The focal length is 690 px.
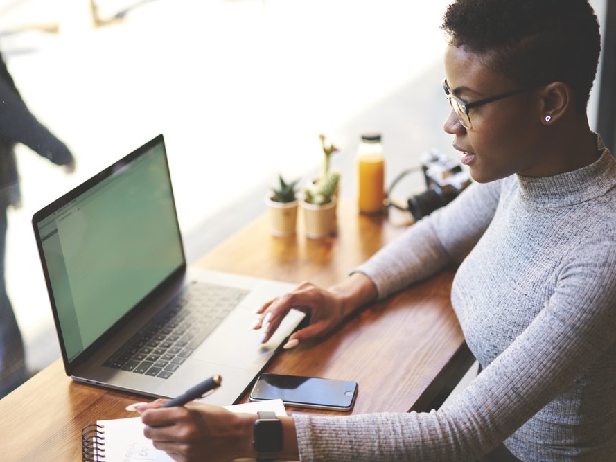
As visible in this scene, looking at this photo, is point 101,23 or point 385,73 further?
point 385,73

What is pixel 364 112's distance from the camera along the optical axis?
2992 millimetres

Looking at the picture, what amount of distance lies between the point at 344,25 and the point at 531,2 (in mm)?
1561

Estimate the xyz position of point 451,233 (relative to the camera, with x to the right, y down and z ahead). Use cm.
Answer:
(30, 1, 143)

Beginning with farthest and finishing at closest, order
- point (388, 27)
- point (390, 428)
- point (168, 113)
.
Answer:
point (388, 27) > point (168, 113) > point (390, 428)

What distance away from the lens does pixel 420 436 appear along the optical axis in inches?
36.5

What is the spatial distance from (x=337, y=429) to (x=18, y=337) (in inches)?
26.9

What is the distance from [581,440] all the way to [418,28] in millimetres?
1834

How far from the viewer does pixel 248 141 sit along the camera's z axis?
6.65 feet

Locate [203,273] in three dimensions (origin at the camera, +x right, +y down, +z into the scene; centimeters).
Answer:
(-22, 9, 148)

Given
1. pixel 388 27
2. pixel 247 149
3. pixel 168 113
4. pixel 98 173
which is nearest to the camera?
pixel 98 173

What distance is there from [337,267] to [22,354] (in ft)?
2.17

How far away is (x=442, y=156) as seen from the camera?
1.80 metres

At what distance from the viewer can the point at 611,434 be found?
1105mm

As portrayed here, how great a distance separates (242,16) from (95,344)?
1047 mm

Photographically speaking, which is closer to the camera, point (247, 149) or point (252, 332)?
point (252, 332)

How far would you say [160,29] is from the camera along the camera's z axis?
5.10 feet

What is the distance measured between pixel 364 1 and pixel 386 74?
0.41 meters

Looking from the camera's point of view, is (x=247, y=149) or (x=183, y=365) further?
(x=247, y=149)

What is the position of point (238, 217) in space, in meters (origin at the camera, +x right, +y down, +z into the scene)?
(-0.20, -0.04, 1.95)

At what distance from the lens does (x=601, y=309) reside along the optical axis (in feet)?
2.97

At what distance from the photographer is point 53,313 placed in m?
1.07

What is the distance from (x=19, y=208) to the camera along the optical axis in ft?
4.10
